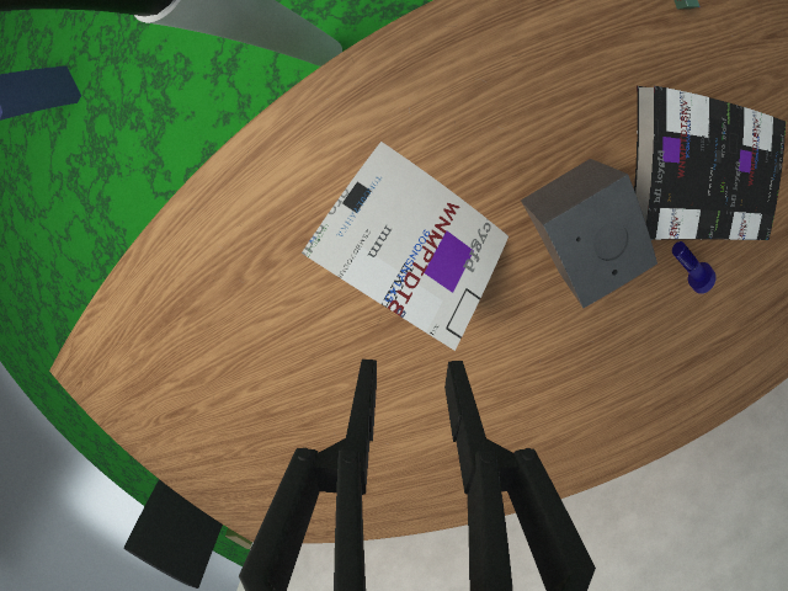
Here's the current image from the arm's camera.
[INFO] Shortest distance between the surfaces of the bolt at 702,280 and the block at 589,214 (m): 0.07 m
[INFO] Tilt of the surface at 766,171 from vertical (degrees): 90 deg
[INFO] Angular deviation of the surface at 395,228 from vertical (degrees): 47 deg
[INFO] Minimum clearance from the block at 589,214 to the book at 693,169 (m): 0.01 m
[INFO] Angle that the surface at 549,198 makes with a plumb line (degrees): 0 deg
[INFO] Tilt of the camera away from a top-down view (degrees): 30 deg
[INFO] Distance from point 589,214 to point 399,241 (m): 0.16 m
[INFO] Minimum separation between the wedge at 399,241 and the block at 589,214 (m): 0.03 m
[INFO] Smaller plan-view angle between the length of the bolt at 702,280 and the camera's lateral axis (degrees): 30 deg
